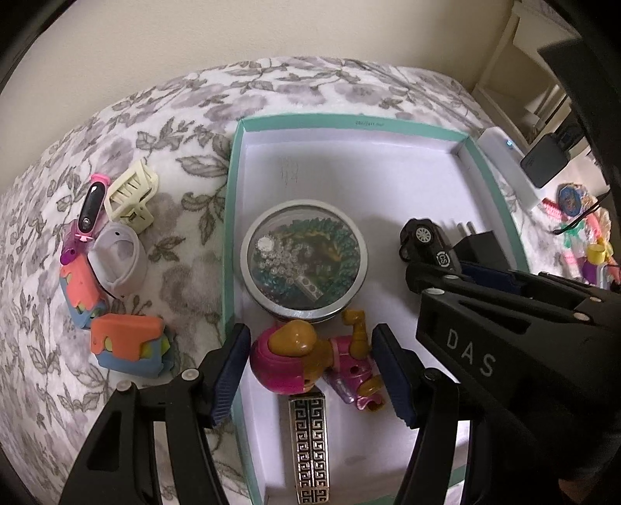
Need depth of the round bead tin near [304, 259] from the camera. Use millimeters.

About 130 millimeters.

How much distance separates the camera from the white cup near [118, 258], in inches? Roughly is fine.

6 inches or so.

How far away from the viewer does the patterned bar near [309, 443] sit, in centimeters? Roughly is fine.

Estimated at 11 centimeters.

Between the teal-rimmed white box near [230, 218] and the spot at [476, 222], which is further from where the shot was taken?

The spot at [476, 222] is more distant.

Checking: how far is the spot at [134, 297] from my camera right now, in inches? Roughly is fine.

I'd say 6 inches.

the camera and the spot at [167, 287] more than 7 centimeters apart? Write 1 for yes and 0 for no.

1

